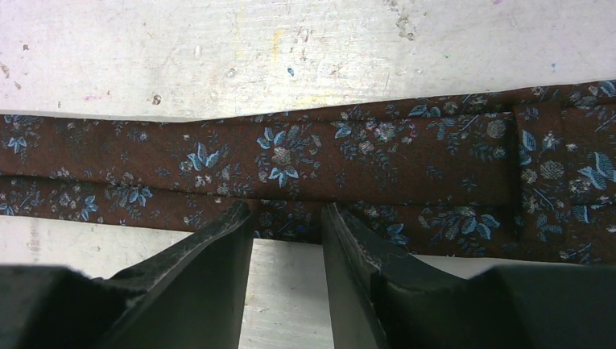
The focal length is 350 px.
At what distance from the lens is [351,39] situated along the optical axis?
0.15 m

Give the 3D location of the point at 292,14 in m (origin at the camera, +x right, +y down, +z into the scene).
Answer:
(-0.007, -0.071, 0.153)

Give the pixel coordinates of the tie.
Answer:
(317, 151)

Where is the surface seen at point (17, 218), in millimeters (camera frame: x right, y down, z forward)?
(-175, 27, 201)

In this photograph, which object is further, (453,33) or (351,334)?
(453,33)

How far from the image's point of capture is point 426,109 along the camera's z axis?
135 millimetres

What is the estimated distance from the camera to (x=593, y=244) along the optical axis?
12.4cm

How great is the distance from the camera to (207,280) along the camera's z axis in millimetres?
77

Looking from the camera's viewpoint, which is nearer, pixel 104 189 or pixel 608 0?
pixel 608 0

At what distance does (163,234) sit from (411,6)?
6.16 inches

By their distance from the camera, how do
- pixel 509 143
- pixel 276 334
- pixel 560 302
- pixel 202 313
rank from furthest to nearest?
1. pixel 276 334
2. pixel 509 143
3. pixel 202 313
4. pixel 560 302

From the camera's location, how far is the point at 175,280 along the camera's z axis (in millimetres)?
67

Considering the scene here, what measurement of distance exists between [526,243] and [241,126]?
118mm

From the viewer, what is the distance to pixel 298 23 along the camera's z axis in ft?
0.50

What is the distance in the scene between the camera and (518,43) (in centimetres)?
13.3

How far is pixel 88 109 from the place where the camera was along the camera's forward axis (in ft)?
0.60

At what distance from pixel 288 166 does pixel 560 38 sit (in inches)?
4.41

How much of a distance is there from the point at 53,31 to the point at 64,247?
122mm
